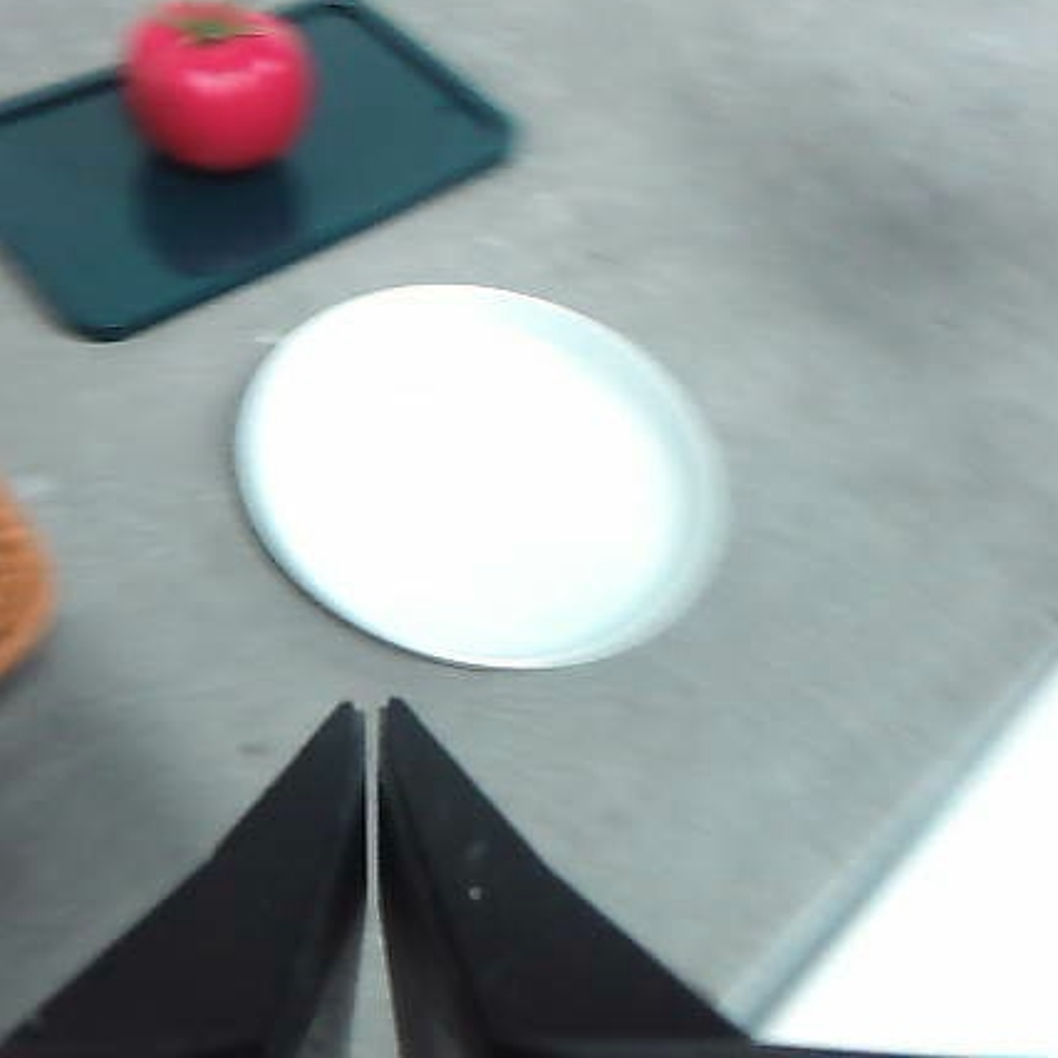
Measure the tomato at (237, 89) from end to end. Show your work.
Real size ≈ 9.0 cm
Edge pixels: (121, 70), (312, 102)
Apparent size = √((312 − 121)² + (102 − 70)²) = 194 px
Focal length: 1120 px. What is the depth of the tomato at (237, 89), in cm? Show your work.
Distance from the camera = focal length × real size ÷ apparent size = 1120 × 9.0 ÷ 194 = 52.0 cm
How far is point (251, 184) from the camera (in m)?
0.549
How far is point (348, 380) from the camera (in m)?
0.477
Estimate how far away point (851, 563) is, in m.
0.452
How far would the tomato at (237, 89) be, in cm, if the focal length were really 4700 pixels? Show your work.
Distance from the camera = focal length × real size ÷ apparent size = 4700 × 9.0 ÷ 194 = 218.0 cm
